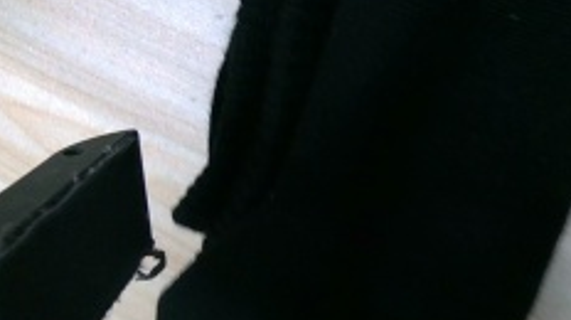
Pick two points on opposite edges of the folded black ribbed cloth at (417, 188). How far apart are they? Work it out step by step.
Real span ≈ 8.8 cm
Endpoints: (210, 126), (561, 232)
Span in the image = √((561 − 210)² + (232 − 126)²) = 367 px
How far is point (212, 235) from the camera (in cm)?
14.2
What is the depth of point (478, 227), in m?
0.12
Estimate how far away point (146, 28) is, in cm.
13.9
